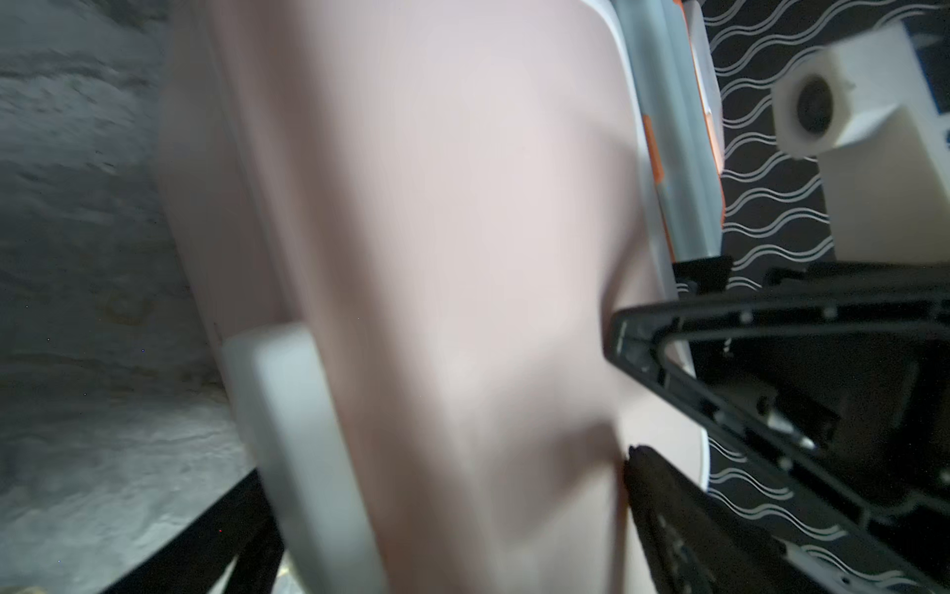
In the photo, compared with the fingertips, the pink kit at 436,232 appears higher.
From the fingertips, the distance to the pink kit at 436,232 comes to 7.0 centimetres.
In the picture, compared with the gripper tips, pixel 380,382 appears higher.
